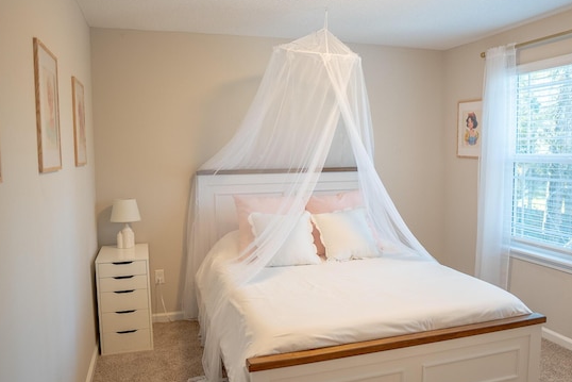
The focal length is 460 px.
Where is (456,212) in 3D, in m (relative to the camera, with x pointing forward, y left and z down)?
(4.53, -1.71, 0.21)

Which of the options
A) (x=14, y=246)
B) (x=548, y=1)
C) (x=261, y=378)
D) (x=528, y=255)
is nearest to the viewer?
(x=14, y=246)

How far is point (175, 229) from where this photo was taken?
408 centimetres

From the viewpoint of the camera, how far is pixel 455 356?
241 cm

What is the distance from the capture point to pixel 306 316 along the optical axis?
236 centimetres

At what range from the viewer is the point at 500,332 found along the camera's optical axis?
246 centimetres

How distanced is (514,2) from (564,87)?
29.1 inches

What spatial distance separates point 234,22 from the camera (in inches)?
145

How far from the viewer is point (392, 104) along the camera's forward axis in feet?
14.9

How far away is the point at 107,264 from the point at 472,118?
3352 millimetres

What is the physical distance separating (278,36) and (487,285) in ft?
8.91

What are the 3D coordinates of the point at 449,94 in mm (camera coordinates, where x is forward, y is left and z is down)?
(4580, -1645, -975)

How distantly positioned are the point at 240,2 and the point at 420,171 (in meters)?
2.50

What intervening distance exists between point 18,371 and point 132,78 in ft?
9.45

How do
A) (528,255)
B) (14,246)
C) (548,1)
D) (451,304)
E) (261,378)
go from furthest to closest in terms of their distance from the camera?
(528,255) > (548,1) > (451,304) > (261,378) > (14,246)

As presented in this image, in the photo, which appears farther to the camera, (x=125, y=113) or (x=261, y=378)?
(x=125, y=113)

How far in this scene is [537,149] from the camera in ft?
11.6

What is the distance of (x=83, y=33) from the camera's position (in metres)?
3.47

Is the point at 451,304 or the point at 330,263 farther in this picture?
the point at 330,263

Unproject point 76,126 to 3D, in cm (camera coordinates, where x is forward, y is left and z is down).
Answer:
(287, 128, -39)

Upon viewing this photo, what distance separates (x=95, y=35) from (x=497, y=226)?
144 inches

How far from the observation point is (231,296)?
2.78 m

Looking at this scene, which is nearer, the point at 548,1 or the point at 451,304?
the point at 451,304
